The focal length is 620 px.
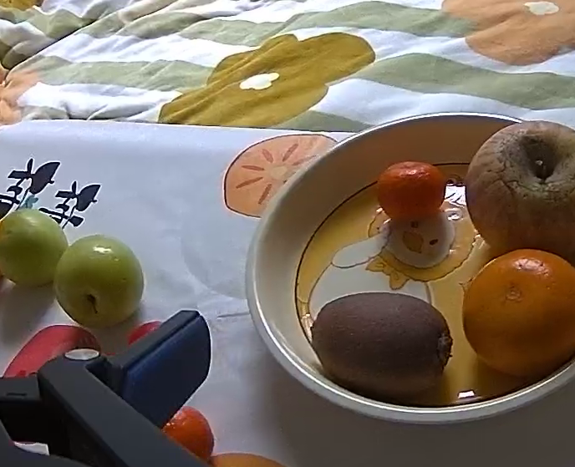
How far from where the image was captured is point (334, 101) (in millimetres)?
726

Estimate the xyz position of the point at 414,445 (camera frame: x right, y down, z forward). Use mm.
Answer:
(54, 97, 266)

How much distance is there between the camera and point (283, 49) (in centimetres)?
86.1

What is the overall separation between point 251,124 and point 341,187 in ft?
1.323

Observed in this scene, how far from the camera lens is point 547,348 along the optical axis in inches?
9.33

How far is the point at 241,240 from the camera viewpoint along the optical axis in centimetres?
38.4

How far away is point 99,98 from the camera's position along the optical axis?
3.114ft

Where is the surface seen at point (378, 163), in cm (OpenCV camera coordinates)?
(5.4, -4.2, 37.0)

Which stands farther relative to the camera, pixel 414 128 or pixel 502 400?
pixel 414 128

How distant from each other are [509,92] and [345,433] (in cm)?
53.6

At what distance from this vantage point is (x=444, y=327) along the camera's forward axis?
0.265m

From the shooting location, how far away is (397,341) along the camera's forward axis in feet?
0.859

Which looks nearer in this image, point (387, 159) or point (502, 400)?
point (502, 400)

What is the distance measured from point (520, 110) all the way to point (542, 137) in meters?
0.421

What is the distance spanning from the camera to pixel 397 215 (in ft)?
1.108

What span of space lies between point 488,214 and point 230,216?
179mm

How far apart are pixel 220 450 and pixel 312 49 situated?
2.164 feet

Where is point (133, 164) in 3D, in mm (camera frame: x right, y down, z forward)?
(-120, -51, 471)

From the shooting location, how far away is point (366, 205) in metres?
0.364

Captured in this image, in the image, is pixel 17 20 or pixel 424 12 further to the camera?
pixel 17 20

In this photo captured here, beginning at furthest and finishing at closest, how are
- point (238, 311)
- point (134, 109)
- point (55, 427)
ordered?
point (134, 109), point (238, 311), point (55, 427)

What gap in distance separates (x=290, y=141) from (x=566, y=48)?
474 mm

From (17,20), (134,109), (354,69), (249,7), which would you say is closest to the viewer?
(354,69)
